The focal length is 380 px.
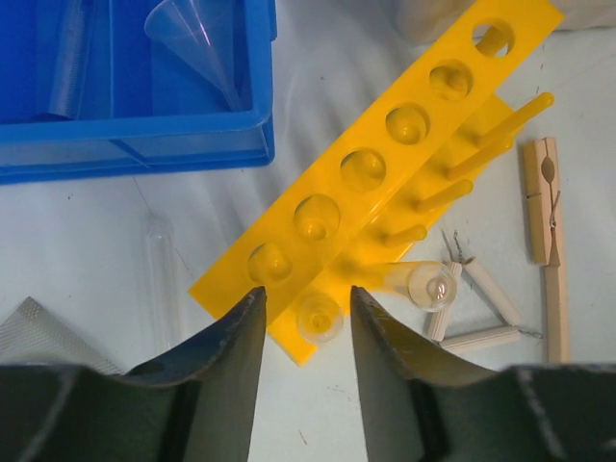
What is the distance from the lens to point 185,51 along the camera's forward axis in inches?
9.50

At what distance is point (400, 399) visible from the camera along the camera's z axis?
2.52 inches

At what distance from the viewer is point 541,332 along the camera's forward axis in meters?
0.261

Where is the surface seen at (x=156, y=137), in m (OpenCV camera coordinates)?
(-0.084, -0.053, 0.204)

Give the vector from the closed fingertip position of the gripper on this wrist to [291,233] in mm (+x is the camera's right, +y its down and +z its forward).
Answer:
(-8, -18, 26)

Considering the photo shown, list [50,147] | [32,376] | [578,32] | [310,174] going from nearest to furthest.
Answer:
[32,376] → [310,174] → [50,147] → [578,32]

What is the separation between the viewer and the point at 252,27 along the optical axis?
0.192m

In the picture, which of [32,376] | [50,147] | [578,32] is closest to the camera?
[32,376]

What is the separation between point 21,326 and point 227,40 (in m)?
0.239

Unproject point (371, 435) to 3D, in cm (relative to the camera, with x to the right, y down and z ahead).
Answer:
(1.5, 5.2, 9.6)

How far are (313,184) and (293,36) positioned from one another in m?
0.163

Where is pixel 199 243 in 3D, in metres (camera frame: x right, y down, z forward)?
(-0.079, 0.006, 0.264)

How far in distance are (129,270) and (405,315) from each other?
0.640 ft

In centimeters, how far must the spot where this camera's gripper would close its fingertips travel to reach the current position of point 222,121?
9.3

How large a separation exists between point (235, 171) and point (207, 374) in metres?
0.220

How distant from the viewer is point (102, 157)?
235mm

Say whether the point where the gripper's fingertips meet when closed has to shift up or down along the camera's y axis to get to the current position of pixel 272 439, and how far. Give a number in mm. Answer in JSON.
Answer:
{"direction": "down", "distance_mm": 121}

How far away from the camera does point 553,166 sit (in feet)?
0.852

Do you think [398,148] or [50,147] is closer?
[398,148]

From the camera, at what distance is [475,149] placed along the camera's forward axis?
0.849ft

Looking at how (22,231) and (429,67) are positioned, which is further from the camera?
(22,231)

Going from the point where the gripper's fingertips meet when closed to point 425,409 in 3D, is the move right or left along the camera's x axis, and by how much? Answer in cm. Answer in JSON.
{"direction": "right", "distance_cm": 1.8}

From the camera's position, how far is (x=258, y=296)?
0.129 m

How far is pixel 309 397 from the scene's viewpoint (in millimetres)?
255

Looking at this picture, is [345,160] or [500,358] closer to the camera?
[345,160]

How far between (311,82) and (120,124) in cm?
14.4

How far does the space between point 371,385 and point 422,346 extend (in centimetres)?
1.8
